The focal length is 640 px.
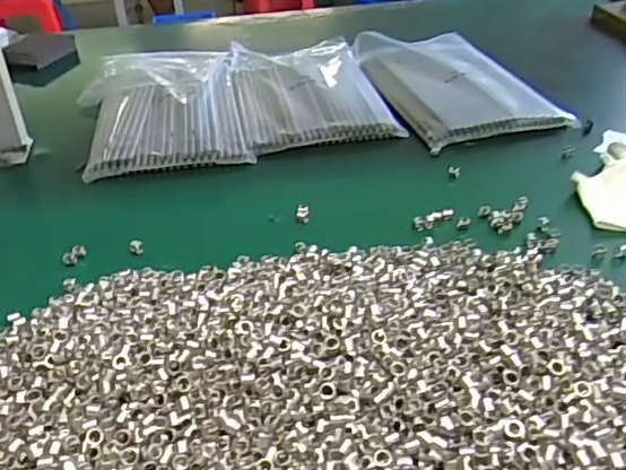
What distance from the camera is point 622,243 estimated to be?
0.567 meters

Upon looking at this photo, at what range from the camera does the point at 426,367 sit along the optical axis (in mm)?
422

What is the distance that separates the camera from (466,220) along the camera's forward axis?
60.2cm

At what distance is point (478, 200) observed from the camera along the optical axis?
2.086 feet

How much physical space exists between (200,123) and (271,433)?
47.6 centimetres

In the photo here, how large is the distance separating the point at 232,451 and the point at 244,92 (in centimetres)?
58.2

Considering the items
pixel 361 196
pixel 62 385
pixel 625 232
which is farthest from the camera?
pixel 361 196

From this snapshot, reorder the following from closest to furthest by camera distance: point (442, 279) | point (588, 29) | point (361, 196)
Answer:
point (442, 279) < point (361, 196) < point (588, 29)

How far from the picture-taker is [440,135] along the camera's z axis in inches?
29.08

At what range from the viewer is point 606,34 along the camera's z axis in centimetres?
109.1

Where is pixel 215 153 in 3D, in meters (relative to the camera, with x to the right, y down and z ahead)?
(-0.110, -0.093, 0.723)

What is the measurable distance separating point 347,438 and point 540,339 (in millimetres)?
155

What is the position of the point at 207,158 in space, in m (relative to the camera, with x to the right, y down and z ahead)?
(-0.118, -0.085, 0.717)

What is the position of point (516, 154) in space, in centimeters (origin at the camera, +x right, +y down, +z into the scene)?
(23.2, -9.2, 72.8)

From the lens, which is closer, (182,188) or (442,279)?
(442,279)

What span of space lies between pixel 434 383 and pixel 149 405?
185 millimetres

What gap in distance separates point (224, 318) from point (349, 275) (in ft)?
0.375

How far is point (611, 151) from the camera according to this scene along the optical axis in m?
0.693

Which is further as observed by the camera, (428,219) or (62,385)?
(428,219)

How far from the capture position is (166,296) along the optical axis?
50.7 centimetres

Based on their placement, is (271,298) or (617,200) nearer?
(271,298)

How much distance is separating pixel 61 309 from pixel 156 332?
9.3 cm

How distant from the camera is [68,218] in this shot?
0.639 meters
